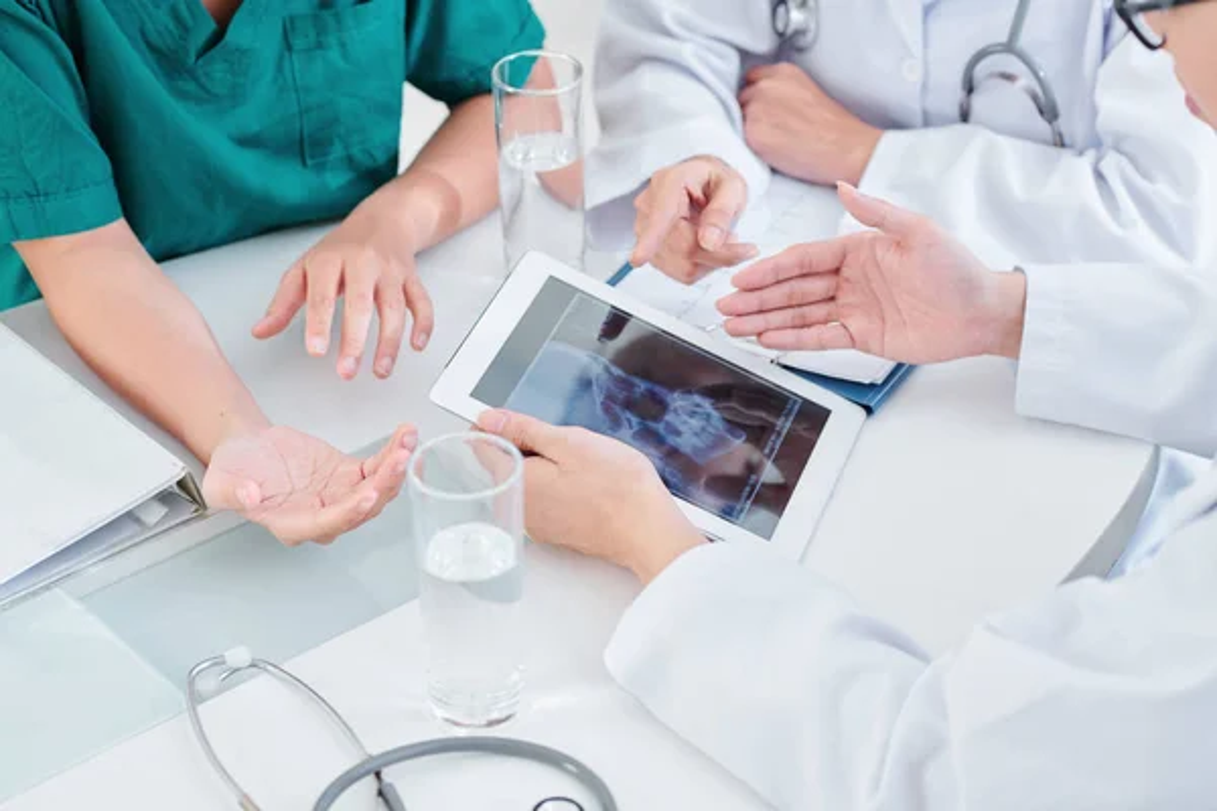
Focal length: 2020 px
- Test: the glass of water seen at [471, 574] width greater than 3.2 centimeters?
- yes
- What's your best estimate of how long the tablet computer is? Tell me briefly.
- Best guess, 23.3 centimeters.
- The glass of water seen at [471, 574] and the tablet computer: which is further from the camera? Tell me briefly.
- The more distant is the tablet computer.
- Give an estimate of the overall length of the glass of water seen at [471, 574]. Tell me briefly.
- I'd guess 15.0 centimeters.
